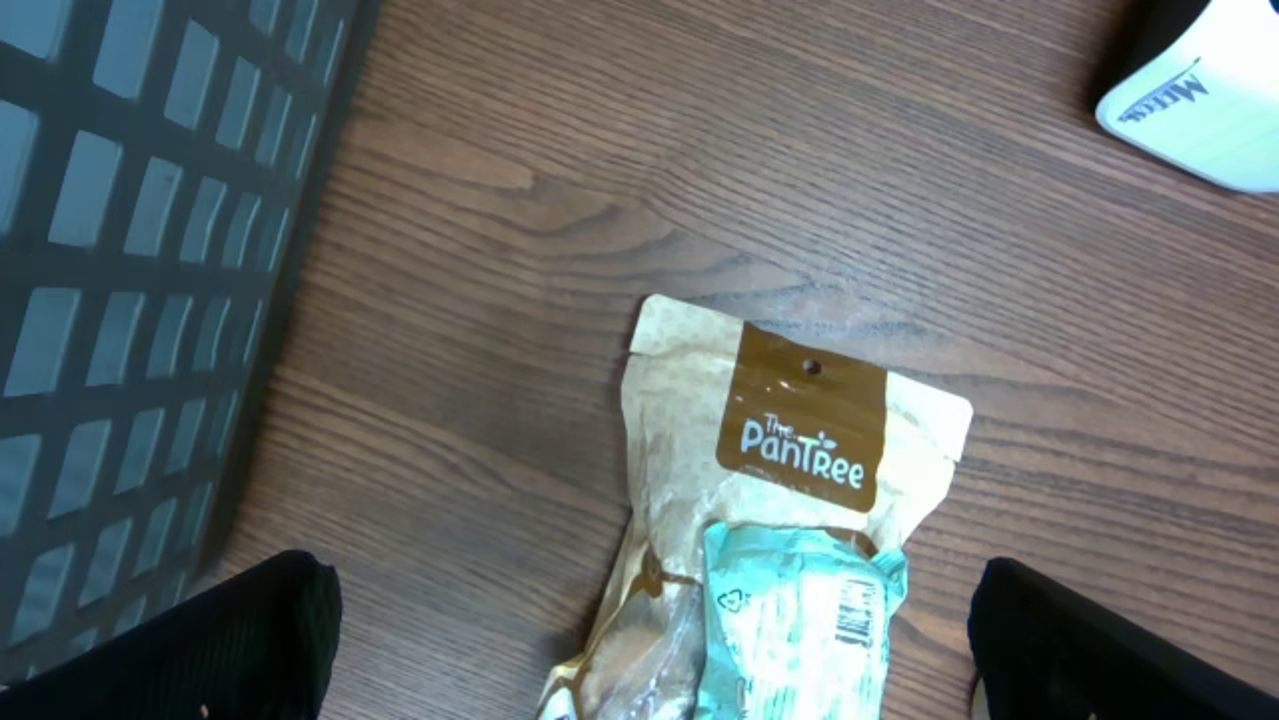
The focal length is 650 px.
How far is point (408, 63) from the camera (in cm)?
28.6
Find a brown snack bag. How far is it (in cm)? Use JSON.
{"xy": [788, 439], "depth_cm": 25.8}
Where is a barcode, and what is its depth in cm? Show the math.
Position in the image: (854, 627)
Edges: (853, 643), (859, 581)
Apparent span = √((859 − 853)² + (643 − 581)²) = 62 px
Physical span ≈ 2.2 cm
Depth = focal length × physical span ÷ apparent span = 650 × 2.2 ÷ 62 = 23.1 cm
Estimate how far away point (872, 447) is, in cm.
26.5
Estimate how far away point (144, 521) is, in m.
0.209
